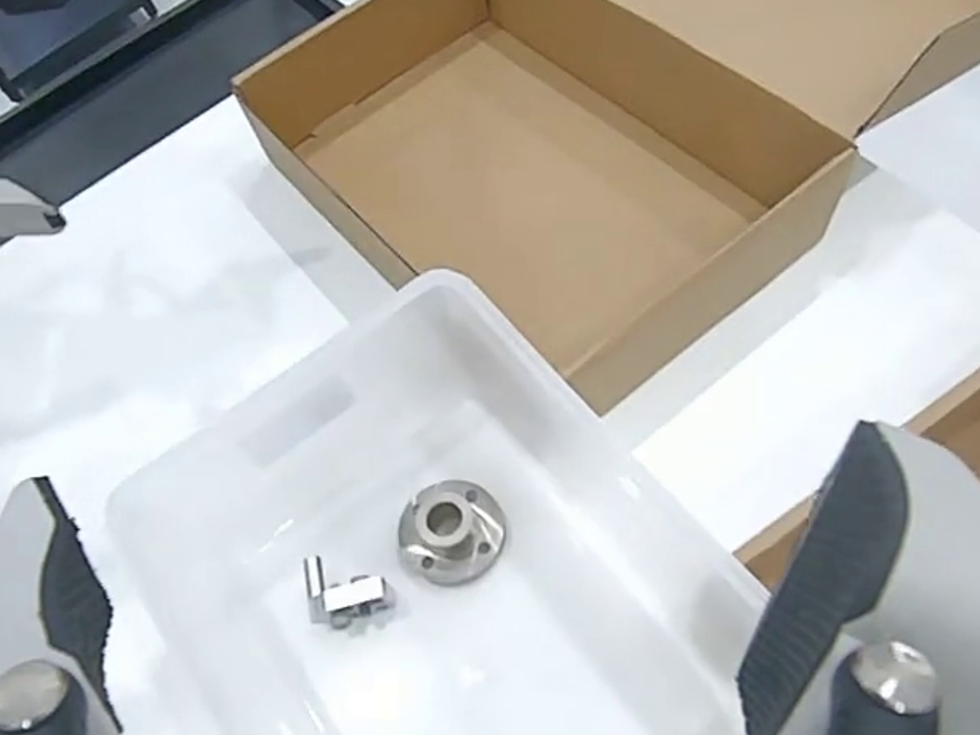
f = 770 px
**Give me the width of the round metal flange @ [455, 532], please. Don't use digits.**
Six centimetres

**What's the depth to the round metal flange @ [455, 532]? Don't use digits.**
Thirty-eight centimetres

